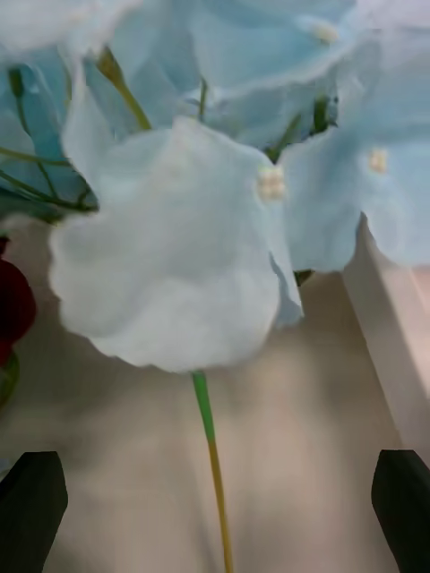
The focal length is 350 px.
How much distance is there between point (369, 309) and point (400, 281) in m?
0.014

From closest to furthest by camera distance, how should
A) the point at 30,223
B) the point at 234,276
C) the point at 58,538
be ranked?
the point at 234,276 → the point at 58,538 → the point at 30,223

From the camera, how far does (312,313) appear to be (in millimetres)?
150

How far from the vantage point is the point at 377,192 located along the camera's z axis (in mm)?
70

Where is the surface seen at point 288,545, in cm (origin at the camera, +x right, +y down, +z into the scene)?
(3.0, 9.8, 13.3)

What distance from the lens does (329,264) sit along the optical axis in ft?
0.251

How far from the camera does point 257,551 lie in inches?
5.19

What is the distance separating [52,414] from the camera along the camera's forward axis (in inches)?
5.43

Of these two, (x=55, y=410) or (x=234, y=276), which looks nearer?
(x=234, y=276)

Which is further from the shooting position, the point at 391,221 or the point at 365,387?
the point at 365,387

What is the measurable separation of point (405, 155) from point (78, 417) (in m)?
0.138

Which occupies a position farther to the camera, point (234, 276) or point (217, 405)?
point (217, 405)

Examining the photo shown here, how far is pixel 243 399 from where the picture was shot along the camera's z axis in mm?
142

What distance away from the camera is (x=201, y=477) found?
13.6cm

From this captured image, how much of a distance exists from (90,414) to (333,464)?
0.098 metres

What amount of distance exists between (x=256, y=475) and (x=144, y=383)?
0.057 meters

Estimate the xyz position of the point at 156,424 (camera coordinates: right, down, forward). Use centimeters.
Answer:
(-2.1, 5.4, 13.9)

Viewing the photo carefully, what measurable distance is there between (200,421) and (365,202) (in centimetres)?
10.5

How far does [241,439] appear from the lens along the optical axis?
0.456ft

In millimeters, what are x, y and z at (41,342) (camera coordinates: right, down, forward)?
(-69, 22, 143)

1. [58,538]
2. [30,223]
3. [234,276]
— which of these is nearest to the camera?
[234,276]

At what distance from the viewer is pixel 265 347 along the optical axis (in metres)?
0.146
